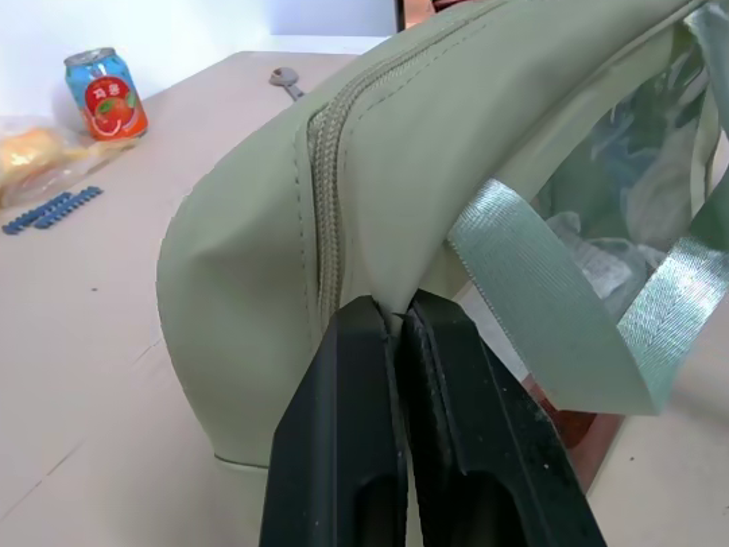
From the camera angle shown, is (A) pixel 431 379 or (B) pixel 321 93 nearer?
(A) pixel 431 379

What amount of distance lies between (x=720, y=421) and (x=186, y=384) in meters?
0.21

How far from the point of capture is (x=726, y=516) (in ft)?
0.62

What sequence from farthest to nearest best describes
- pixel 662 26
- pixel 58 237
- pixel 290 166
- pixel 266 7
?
1. pixel 266 7
2. pixel 58 237
3. pixel 662 26
4. pixel 290 166

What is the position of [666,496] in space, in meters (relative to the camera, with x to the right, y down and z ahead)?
(0.112, 0.083, 0.198)

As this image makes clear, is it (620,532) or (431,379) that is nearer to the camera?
(431,379)

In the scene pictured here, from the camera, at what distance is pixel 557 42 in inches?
4.79

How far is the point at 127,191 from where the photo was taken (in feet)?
1.56

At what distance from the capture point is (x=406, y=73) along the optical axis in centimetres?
11.8

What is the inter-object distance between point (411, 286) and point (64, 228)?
43.7cm

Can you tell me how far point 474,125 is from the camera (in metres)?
0.10

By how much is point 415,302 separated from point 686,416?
193 millimetres

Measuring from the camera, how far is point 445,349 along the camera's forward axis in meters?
0.07

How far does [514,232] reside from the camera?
10.6cm

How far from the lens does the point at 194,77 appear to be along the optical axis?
0.75 meters

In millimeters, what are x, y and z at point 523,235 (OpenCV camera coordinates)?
(31, -8, 106)

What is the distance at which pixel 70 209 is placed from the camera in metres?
0.46

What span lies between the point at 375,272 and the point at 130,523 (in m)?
0.19

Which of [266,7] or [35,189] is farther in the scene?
[266,7]

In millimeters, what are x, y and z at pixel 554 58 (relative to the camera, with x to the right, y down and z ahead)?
(42, -48, 119)

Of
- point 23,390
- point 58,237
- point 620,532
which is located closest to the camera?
point 620,532

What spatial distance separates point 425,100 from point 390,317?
4.8cm

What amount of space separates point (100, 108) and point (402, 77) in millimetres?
524
